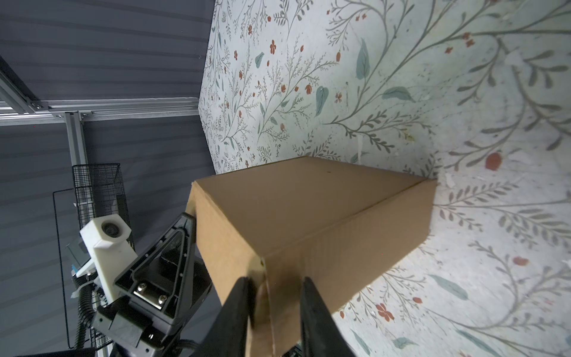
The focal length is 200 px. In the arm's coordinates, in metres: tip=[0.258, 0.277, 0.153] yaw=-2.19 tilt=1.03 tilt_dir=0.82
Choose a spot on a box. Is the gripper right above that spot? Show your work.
Box: pixel (328, 221)
Going straight down, the gripper lands at: (340, 255)
Offset right in the image ≈ -0.002 m
Offset up in the image ≈ 0.023 m
Image right, in the arm's axes = (cos(yaw), sin(yaw)) = (cos(-2.19), sin(-2.19)) = (-0.580, -0.814)
Image up, in the arm's axes = (-sin(yaw), cos(yaw)) = (0.814, -0.580)
Move = offset right × image right + offset up × image up = -0.002 × (-0.580, -0.814) + 0.023 × (0.814, -0.580) = (0.020, -0.012) m
Goal = tip + move = (0.258, 0.277) + (0.020, -0.012) = (0.278, 0.265) m
Distance to move = √(0.020² + (-0.012)²) = 0.023 m
Lined up (within 0.02 m)? 0.023 ≥ 0.02, so no
